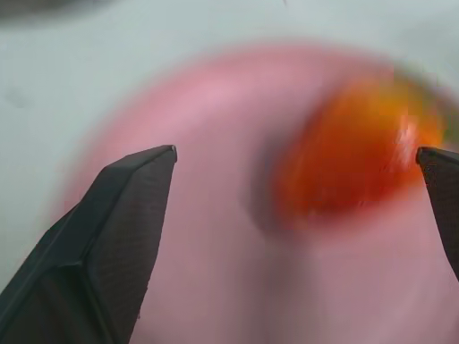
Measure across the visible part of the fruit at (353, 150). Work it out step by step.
Physical size ≈ 4.7 cm
Endpoints: (329, 101), (379, 201)
Size in pixels = √((379 − 329)² + (201 − 101)²) = 112 px
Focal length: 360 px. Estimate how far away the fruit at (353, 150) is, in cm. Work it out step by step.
Distance = focal length × physical size / size in pixels = 360 × 4.7 / 112 = 15.1 cm
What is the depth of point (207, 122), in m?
0.197
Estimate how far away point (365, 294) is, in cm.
14.1
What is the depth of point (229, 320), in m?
0.135
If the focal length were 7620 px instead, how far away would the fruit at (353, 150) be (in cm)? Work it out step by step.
Distance = focal length × physical size / size in pixels = 7620 × 4.7 / 112 = 319.8 cm
